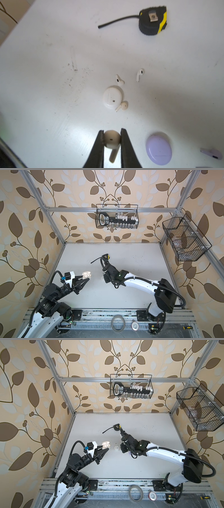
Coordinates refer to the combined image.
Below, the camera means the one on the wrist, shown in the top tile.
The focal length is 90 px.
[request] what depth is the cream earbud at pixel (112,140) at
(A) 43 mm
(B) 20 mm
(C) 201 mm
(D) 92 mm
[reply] D
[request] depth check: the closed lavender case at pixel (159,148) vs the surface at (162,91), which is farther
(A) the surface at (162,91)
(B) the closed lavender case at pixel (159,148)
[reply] A
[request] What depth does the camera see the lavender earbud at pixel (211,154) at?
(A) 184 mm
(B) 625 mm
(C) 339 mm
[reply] A
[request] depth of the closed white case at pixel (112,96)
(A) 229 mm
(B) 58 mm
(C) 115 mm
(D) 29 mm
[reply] A
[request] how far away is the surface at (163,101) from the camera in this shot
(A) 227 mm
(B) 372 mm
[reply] A
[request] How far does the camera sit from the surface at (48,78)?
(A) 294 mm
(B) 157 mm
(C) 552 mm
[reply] A
